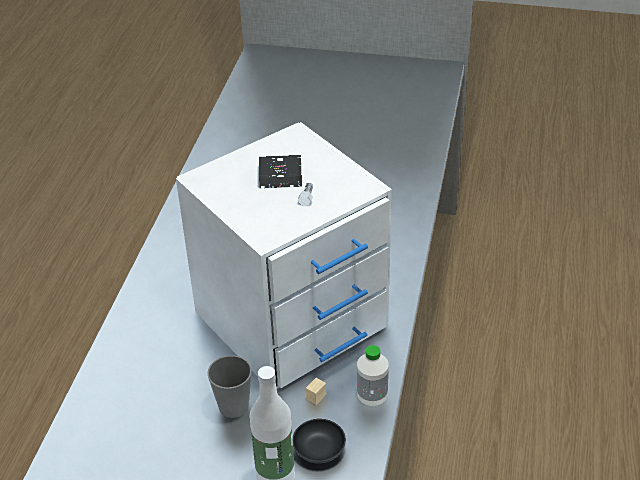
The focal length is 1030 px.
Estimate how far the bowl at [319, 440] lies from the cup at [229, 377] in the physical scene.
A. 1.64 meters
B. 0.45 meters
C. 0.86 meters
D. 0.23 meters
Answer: D
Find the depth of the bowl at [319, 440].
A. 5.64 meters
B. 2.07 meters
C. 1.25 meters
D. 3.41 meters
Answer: B
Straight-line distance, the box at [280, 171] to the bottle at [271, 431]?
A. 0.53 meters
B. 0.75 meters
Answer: A
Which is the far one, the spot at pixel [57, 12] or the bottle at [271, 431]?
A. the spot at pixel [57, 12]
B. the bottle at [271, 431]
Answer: A
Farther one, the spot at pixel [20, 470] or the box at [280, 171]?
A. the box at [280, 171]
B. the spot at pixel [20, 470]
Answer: B
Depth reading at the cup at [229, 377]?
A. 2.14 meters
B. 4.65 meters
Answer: A
